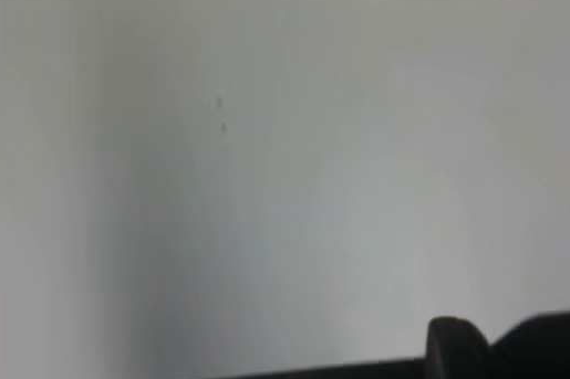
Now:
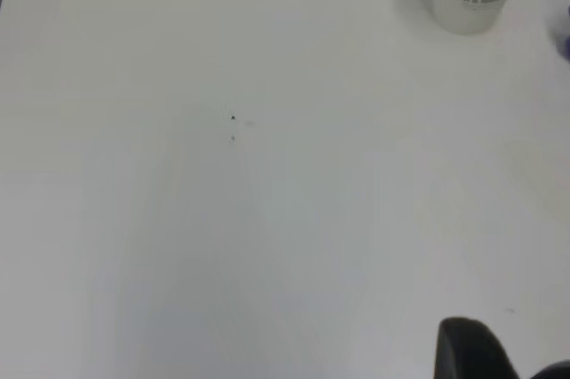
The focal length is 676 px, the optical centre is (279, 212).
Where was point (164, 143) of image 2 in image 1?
[152, 139]
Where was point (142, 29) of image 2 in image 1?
[101, 1]
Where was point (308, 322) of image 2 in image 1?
[313, 307]
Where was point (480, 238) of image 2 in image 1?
[465, 208]
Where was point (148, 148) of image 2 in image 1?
[138, 147]
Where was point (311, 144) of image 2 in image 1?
[298, 124]
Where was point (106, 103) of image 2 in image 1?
[85, 99]
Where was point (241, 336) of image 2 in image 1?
[257, 326]
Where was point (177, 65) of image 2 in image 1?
[148, 44]
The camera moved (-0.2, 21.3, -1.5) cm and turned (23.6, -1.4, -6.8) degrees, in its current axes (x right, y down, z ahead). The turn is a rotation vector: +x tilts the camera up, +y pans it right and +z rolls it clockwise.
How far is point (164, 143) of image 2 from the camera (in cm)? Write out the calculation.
In image 1: (152, 139)
Lens distortion: small
Without the rotation = (152, 139) rotated by (-23.6, 1.4, 6.8) degrees = (158, 409)
Parallax in y = 409 - 143 = 266 px
Pixels from centre = 409 - 212 = 197 px
Depth = (focal length × move down - pixels from centre × move ahead) / parallax = (676 × 21.3 - 197 × (-1.5)) / 266 = (14398.8 - (-295.5)) / 266 = 14694.3 / 266 = 55.2 cm
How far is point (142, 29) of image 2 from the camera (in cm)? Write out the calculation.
In image 1: (101, 1)
Lens distortion: small
Without the rotation = (101, 1) rotated by (-23.6, 1.4, 6.8) degrees = (135, 268)
Parallax in y = 268 - 29 = 239 px
Pixels from centre = 268 - 212 = 56 px
Depth = (focal length × move down - pixels from centre × move ahead) / parallax = (676 × 21.3 - 56 × (-1.5)) / 239 = (14398.8 - (-84)) / 239 = 14482.8 / 239 = 60.6 cm
